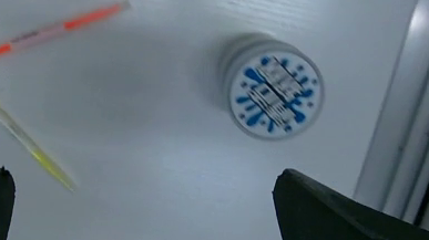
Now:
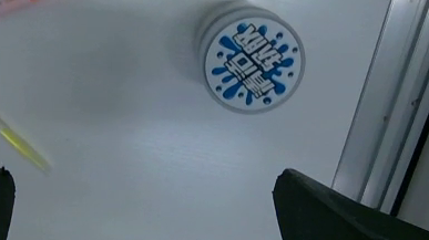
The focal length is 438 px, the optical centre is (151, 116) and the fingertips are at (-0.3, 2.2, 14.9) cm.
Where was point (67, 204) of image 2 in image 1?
[90, 223]
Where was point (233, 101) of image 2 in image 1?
[256, 128]
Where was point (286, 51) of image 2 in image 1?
[306, 83]
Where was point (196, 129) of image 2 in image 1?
[217, 154]
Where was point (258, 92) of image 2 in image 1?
[280, 120]
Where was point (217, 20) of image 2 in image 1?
[241, 52]
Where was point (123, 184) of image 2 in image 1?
[144, 204]
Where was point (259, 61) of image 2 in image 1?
[281, 91]
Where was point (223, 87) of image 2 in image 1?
[247, 115]
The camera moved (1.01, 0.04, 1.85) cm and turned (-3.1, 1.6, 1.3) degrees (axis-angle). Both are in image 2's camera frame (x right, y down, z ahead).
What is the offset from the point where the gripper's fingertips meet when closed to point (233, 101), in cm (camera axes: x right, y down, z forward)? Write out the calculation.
Same point in image 1: (256, 128)
Lens distortion: small
Without the rotation = (256, 128) rotated by (3.1, -1.6, -1.3) degrees = (243, 102)
Shift in x = 243 - 233 = 10 px
Pixels from centre = 243 - 151 = 92 px
Depth = (focal length × move right - pixels from centre × move ahead) / shift = (438 × 1.01 - 92 × 1.85) / 10 = (442.38 - 170.2) / 10 = 272.18 / 10 = 27.2 cm
Right of the camera = (x - centre x) × depth / focal length = (233 - 151) × 27.2 / 438 = 5.1 cm
Down from the camera = (y - centre y) × depth / focal length = (101 - 116) × 27.2 / 438 = -0.9 cm
Offset = (right, down, depth) - fingertips = (5.1, -0.9, 27.2) - (-0.3, 2.2, 14.9) = (5.4, -3.1, 12.3) cm
Would the fingertips close on that exact spot? no
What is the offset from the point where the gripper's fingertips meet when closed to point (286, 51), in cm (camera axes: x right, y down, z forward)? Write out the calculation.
Same point in image 1: (306, 83)
Lens distortion: small
Without the rotation = (306, 83) rotated by (3.1, -1.6, -1.3) degrees = (292, 56)
Shift in x = 292 - 286 = 6 px, too small to triangulate
Estimated depth ≈ 26.1 cm
Right of the camera = (x - centre x) × depth / focal length = (286 - 151) × 26.1 / 438 = 8.0 cm
Down from the camera = (y - centre y) × depth / focal length = (51 - 116) × 26.1 / 438 = -3.9 cm
Offset = (right, down, depth) - fingertips = (8.0, -3.9, 26.1) - (-0.3, 2.2, 14.9) = (8.3, -6.1, 11.2) cm
Would the fingertips close on that exact spot? no
